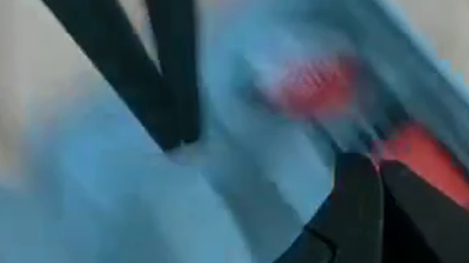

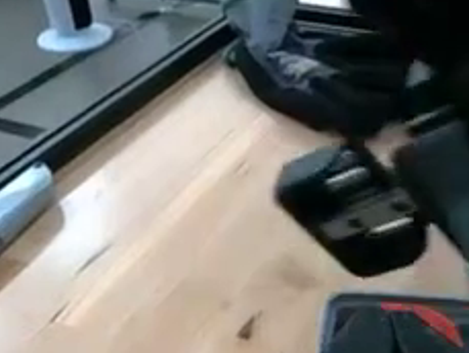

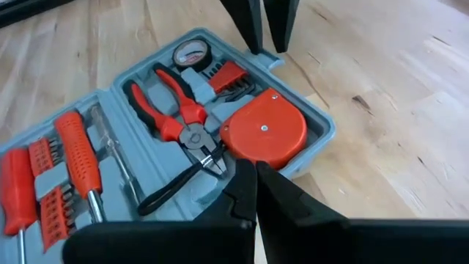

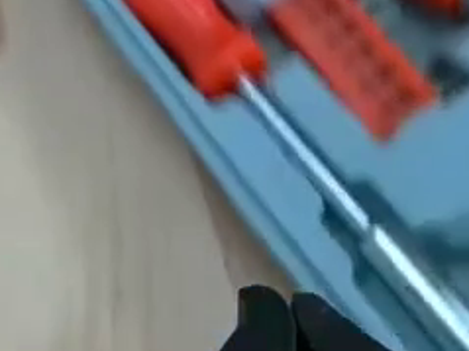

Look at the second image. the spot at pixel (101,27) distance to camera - 121.4 inches
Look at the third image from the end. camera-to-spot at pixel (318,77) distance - 22.2 inches
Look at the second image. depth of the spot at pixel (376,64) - 22.6 inches
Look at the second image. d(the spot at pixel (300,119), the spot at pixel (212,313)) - 8.8 inches
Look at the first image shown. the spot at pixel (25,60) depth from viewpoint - 9.2 inches
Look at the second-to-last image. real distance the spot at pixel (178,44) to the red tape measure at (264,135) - 6.5 inches
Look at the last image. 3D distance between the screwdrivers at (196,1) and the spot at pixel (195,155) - 1.6 inches
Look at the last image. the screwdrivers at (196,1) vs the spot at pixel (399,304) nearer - the spot at pixel (399,304)
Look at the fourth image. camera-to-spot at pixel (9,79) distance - 7.5 inches
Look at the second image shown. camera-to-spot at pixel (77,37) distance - 118.4 inches
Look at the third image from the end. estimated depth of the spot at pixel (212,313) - 14.6 inches
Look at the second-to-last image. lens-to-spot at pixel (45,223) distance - 6.9 inches
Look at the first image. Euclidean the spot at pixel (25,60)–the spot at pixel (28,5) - 1.1 inches
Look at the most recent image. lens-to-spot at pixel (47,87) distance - 7.3 inches
